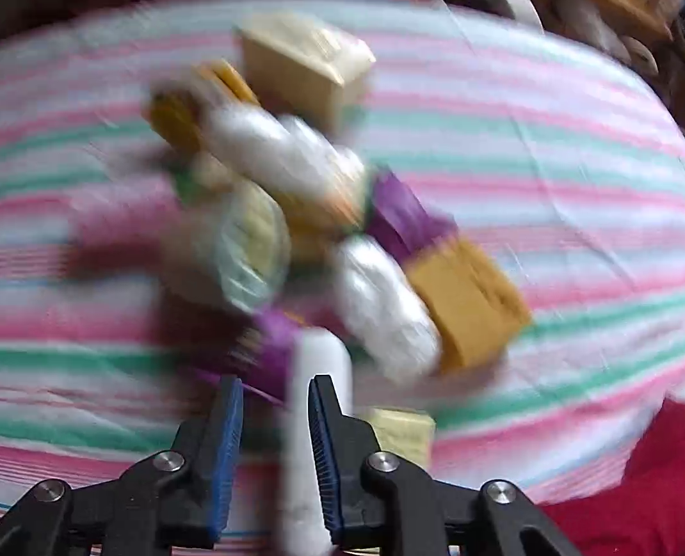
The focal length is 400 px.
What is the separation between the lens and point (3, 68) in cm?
28.0

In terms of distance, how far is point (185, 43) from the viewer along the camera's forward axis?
312 mm

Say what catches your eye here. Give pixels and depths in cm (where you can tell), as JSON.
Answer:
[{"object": "red cloth", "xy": [653, 493]}, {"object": "white tube", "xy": [301, 464], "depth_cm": 16.2}]

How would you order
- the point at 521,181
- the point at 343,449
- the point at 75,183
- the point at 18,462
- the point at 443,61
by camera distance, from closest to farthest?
1. the point at 343,449
2. the point at 18,462
3. the point at 75,183
4. the point at 521,181
5. the point at 443,61

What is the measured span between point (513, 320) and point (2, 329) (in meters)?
0.34

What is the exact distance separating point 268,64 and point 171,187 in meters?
0.12

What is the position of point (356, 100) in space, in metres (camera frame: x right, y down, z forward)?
(0.015, -0.138, 0.288)

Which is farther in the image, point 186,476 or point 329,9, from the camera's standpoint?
point 329,9

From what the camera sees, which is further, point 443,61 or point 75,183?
point 443,61

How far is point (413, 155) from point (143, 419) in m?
0.27

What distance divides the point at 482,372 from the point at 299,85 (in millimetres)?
236

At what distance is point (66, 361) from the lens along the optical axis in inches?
7.79

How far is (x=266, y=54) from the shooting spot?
0.26m

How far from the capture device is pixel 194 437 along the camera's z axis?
0.276 ft

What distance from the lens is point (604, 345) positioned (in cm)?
26.7

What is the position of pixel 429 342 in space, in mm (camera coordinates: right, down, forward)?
(48, 35, 211)

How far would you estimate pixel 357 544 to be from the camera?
0.07 meters

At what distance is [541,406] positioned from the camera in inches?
9.46
